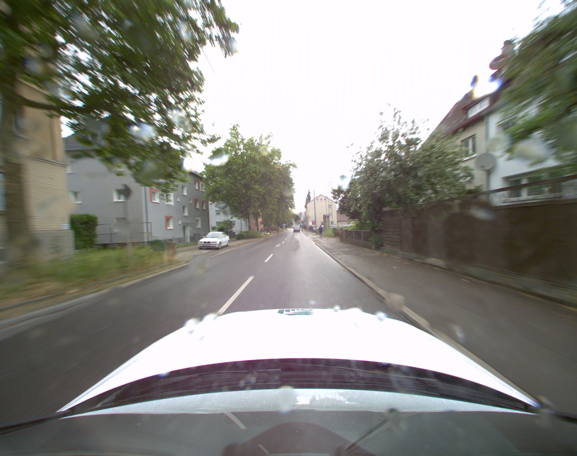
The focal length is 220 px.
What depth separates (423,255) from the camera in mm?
7391

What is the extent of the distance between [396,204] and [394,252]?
6.81 ft

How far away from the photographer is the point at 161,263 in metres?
8.57

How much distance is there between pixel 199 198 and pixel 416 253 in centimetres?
3174

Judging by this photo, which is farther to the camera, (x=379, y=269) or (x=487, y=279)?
(x=379, y=269)

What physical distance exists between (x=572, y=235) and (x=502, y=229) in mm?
1094

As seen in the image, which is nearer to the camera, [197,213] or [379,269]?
[379,269]

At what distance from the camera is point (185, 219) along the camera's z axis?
28432 millimetres

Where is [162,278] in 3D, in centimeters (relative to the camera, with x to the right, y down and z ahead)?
(-419, 166, 696)

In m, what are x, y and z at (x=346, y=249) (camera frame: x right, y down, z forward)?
(3.36, 1.38, 13.36)

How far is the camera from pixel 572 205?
11.0 feet

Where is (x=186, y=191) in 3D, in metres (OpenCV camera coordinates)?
(-14.28, -4.75, 29.18)

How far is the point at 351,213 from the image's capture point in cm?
1448

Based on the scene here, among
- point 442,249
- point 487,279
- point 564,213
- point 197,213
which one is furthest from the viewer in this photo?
point 197,213

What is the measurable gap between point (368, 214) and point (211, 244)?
1220 cm

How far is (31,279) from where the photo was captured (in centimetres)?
504

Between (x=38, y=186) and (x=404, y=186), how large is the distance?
1662 centimetres

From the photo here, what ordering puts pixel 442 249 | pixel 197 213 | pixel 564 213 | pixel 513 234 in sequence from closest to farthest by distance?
pixel 564 213 < pixel 513 234 < pixel 442 249 < pixel 197 213

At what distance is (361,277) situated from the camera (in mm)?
6253

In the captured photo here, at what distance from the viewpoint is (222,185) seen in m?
26.3

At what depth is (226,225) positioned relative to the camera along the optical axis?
41868 millimetres

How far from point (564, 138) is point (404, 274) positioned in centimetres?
411
